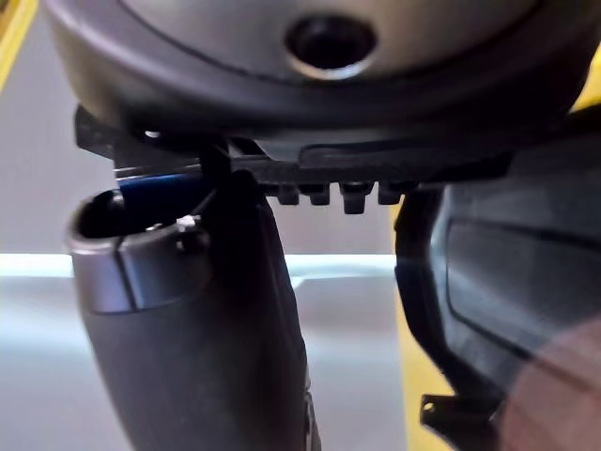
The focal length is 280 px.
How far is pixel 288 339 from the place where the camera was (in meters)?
0.077

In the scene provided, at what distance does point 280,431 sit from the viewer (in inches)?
2.89

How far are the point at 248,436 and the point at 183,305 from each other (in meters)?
0.037

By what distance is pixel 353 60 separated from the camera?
47 mm

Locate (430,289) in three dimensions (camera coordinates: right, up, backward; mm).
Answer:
(40, -19, -91)

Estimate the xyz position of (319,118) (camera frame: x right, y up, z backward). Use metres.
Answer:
(0.003, 0.021, -0.053)

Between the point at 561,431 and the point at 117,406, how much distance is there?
0.095 meters

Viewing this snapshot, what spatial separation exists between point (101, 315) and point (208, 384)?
0.024 m

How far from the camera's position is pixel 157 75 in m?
0.048

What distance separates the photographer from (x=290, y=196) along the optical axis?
0.356ft

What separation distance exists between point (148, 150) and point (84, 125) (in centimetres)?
1.6

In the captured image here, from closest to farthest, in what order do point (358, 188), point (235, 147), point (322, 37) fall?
point (322, 37), point (235, 147), point (358, 188)

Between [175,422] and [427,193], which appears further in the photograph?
[427,193]

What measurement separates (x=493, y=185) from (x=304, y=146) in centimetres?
5.1

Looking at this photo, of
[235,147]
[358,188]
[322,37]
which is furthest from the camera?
[358,188]

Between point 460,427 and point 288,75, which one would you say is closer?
point 288,75

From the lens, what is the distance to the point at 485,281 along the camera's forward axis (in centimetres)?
8.0

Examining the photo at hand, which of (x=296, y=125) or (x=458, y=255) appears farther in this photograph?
(x=458, y=255)

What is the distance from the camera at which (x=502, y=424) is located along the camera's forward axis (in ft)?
0.281

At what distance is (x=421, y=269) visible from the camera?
0.094m

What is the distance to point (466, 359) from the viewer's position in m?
0.080

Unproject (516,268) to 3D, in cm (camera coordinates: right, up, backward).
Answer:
(5.5, -1.0, -7.4)

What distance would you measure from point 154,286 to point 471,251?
3.20 inches
